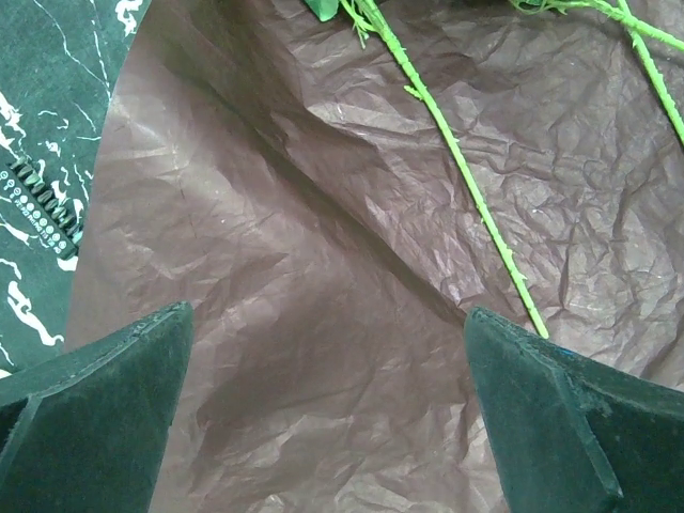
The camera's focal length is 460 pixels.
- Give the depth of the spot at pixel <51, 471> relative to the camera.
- Around 7.5 cm.
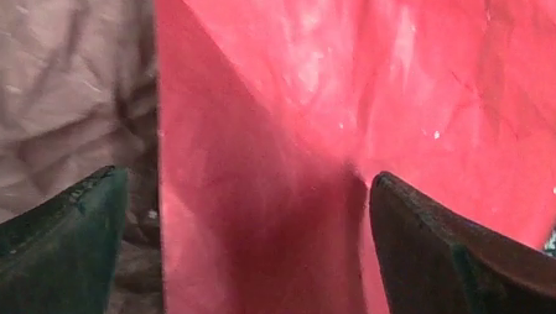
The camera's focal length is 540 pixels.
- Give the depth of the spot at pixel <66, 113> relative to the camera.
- Around 15.3 cm.
